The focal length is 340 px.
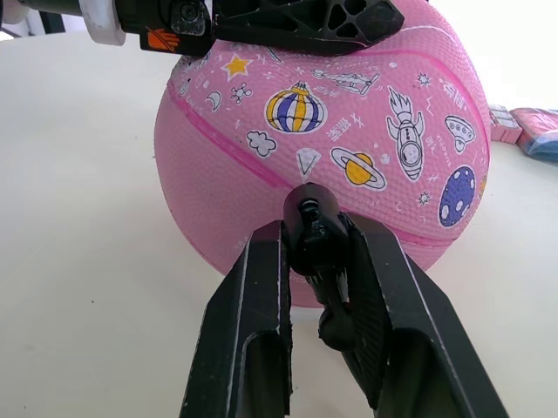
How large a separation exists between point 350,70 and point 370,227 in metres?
0.068

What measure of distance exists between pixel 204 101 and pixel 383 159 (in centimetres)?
7.0

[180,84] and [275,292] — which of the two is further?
[180,84]

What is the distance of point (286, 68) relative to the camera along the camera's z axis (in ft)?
0.406

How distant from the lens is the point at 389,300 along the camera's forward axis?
63 mm

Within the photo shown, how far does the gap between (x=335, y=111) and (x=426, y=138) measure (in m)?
0.036

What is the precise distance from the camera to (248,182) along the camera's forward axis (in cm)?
12.0

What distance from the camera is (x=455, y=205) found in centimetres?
13.1

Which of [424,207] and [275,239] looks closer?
[275,239]

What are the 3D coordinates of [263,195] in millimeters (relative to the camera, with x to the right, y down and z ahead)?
(-6, -3, 119)

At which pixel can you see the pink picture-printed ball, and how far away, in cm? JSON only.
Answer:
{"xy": [349, 131], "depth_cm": 11.5}

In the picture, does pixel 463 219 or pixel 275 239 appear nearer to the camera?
pixel 275 239

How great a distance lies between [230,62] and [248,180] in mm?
47

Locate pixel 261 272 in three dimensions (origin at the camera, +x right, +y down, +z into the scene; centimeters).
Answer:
(-0.4, 1.4, 7.1)

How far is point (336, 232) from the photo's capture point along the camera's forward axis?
0.275 ft

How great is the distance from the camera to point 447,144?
12.7 centimetres

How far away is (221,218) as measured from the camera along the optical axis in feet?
0.434

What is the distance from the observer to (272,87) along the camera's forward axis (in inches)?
4.70
